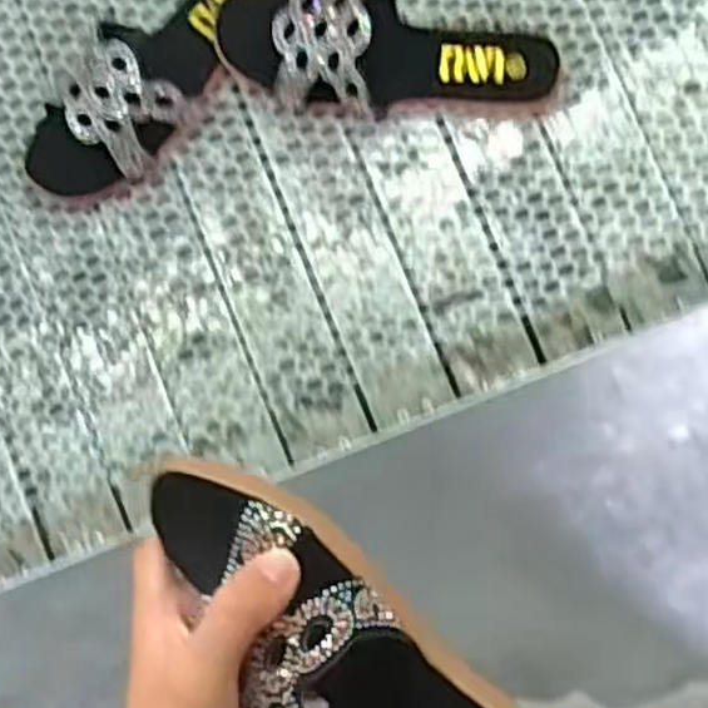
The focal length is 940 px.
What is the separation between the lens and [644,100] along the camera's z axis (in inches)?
27.46

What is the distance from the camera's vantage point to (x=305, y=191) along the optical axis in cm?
70.7

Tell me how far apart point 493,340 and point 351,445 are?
12.9cm

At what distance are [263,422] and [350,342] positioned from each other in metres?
0.087

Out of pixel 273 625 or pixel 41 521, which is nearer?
pixel 273 625

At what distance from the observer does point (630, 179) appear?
690 mm

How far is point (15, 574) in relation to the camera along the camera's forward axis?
2.293 feet

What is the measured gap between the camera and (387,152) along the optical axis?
70.7cm

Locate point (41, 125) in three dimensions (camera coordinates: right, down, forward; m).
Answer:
(-0.235, -0.171, 0.705)

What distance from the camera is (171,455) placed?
0.696 metres

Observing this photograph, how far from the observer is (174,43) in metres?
0.712

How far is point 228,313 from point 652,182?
324mm

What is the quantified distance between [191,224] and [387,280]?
15.5cm

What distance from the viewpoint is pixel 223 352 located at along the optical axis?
69.7 centimetres

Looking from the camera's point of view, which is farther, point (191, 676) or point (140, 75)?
point (140, 75)

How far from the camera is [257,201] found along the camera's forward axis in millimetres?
708

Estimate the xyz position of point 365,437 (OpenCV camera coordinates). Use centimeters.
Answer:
(0.8, 6.1, 68.1)

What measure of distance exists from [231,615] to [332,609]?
3.9 centimetres

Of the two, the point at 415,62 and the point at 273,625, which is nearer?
the point at 273,625

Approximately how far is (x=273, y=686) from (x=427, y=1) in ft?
1.773

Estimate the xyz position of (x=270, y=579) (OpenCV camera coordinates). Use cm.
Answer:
(-3.2, 8.5, 34.8)
